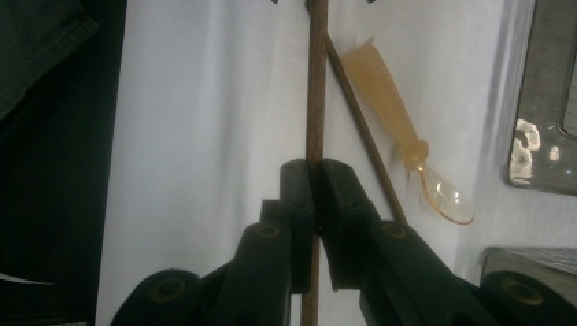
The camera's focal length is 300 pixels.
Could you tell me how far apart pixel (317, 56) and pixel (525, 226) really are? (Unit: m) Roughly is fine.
0.23 m
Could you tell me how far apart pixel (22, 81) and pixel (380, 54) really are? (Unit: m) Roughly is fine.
0.21 m
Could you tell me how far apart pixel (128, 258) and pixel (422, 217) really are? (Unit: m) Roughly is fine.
0.18 m
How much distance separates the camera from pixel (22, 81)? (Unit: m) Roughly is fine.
0.18 m
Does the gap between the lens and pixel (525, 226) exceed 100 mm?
yep
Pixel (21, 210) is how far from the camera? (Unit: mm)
187 mm
